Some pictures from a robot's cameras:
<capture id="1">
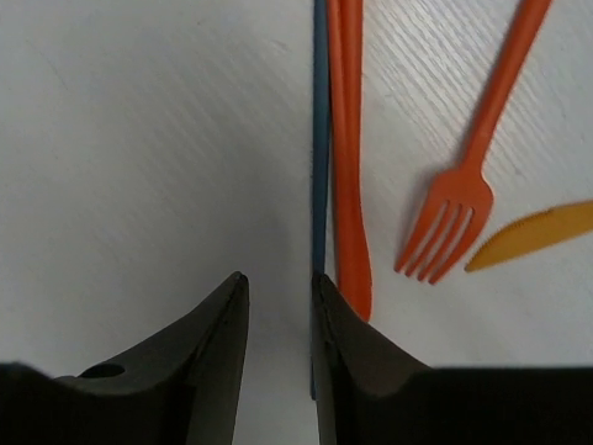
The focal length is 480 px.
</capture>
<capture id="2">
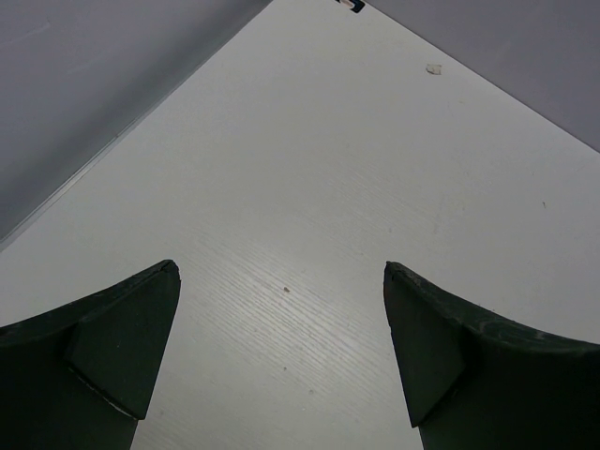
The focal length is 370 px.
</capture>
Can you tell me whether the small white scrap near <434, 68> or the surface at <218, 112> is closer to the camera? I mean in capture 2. surface at <218, 112>
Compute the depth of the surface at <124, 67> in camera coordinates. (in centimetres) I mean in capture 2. 42.5
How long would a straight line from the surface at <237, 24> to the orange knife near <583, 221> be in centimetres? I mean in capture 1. 14.6
